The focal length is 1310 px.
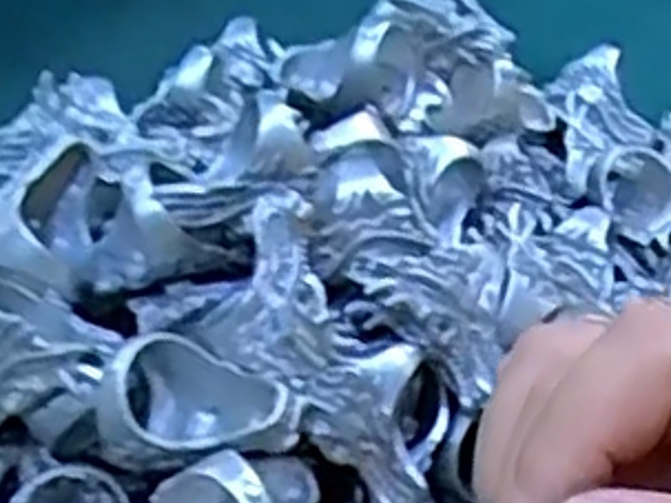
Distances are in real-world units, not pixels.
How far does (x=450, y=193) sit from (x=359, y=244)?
2.09 inches

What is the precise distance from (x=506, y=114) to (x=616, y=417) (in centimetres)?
17.7

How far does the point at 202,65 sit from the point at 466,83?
0.240 feet

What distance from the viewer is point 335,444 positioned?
10.77 inches

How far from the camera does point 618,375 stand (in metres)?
0.200

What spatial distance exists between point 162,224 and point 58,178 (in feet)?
0.108

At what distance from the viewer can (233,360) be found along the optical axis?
272mm

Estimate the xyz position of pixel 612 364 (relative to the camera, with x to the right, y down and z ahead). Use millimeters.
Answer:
(43, 18, 201)

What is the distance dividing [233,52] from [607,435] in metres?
0.247

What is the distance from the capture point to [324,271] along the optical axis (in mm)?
290

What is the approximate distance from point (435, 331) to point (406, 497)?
1.42 inches

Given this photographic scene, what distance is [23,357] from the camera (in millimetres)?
272

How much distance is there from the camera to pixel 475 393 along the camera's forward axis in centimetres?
28.4

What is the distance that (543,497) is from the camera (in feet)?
0.662

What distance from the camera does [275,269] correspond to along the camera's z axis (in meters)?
0.273

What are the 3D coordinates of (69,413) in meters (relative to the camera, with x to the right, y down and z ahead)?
(-0.052, 0.033, 0.277)

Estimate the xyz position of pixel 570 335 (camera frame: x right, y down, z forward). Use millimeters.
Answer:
(43, 16, 241)

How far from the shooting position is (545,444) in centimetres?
20.6
